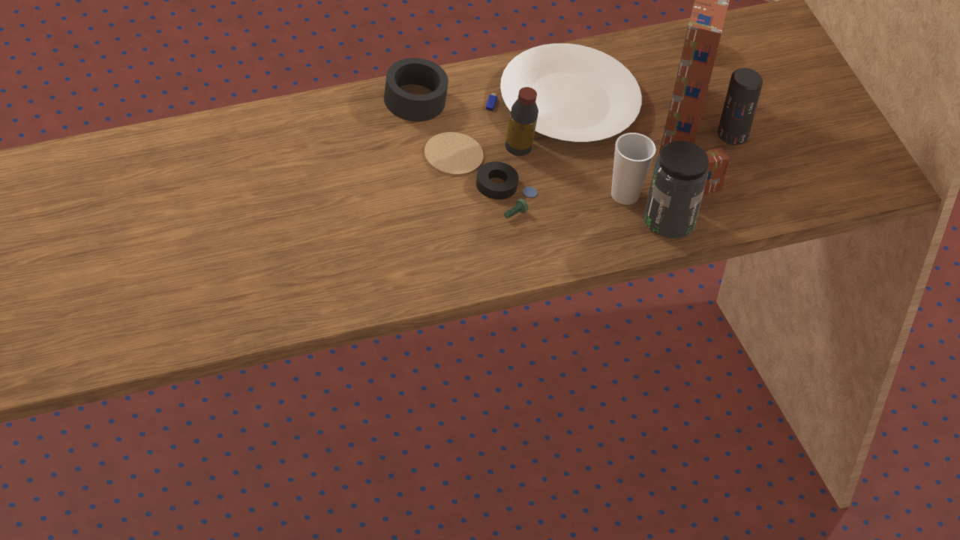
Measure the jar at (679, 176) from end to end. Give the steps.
True size ≈ 16.0 cm
Endpoints: (664, 236), (688, 141)
Apparent size = √((688 - 664)² + (236 - 141)²) = 98 px
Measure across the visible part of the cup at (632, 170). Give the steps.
True size ≈ 11.7 cm
Endpoints: (630, 204), (636, 133)
Apparent size = √((636 - 630)² + (204 - 133)²) = 71 px
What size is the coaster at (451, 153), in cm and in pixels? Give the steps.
True size ≈ 9.5 cm
Endpoints: (424, 153), (482, 153)
Apparent size = 482 - 424 = 58 px
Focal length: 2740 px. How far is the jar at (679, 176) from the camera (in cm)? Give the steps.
Depth = focal length · true size / apparent size = 2740 · 16.0 / 98 = 447.3 cm
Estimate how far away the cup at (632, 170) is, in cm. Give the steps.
Depth = focal length · true size / apparent size = 2740 · 11.7 / 71 = 451.5 cm
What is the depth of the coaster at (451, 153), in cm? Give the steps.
Depth = focal length · true size / apparent size = 2740 · 9.5 / 58 = 448.8 cm
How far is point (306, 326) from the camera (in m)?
4.201
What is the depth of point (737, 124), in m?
4.547
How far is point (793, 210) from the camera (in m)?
4.498
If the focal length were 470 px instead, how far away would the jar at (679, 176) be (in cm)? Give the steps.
Depth = focal length · true size / apparent size = 470 · 16.0 / 98 = 76.7 cm
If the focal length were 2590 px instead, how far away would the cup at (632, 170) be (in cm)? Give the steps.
Depth = focal length · true size / apparent size = 2590 · 11.7 / 71 = 426.8 cm
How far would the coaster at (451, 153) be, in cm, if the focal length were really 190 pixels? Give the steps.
Depth = focal length · true size / apparent size = 190 · 9.5 / 58 = 31.1 cm
